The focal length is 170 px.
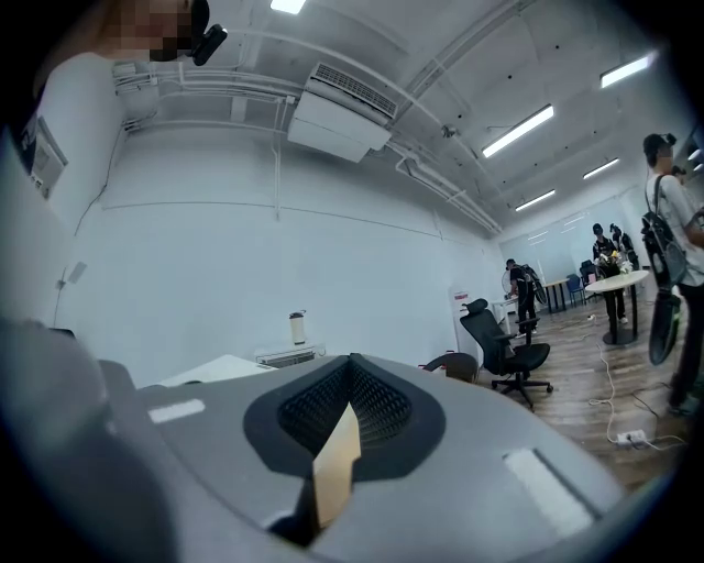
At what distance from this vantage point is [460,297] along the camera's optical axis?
2.220 m

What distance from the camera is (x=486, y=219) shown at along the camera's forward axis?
3.414 m

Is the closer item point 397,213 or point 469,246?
point 397,213

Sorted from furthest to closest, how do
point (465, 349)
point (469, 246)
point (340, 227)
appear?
point (469, 246) → point (465, 349) → point (340, 227)

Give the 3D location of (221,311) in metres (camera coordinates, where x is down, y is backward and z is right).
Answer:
(0.251, -0.944, -0.895)

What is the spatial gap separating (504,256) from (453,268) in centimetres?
352.5

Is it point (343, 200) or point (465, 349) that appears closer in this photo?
point (343, 200)

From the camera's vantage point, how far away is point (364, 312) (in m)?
1.509

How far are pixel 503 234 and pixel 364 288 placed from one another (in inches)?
217.53

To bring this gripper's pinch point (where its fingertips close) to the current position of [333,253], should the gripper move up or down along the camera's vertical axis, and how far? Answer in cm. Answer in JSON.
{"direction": "up", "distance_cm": 25.1}

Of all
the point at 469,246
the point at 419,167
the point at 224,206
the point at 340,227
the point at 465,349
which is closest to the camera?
the point at 224,206

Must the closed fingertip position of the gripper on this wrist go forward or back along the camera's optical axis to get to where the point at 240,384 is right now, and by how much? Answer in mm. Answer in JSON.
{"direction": "back", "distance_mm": 45}

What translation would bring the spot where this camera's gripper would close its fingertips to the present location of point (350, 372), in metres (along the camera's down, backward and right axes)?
(0.009, 0.009, 0.005)

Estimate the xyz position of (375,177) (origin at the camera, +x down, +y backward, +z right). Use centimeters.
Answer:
(-140.8, -219.6, 32.2)

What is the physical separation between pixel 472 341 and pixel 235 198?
130.17 inches

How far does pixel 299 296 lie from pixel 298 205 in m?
0.860

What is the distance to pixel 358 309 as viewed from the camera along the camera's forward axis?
4.862ft

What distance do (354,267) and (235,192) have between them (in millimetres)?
1278

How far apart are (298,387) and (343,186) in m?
2.078

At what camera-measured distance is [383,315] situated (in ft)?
5.274

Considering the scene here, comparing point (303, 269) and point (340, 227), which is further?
point (340, 227)

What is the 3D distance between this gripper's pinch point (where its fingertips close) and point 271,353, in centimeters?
92.1

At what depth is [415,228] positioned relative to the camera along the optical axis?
91.60 inches

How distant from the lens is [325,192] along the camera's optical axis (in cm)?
166.1

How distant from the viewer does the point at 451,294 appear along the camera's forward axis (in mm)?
2319

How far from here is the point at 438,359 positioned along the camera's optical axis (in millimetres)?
1337

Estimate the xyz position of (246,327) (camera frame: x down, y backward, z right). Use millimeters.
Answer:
(360, -1004, -732)
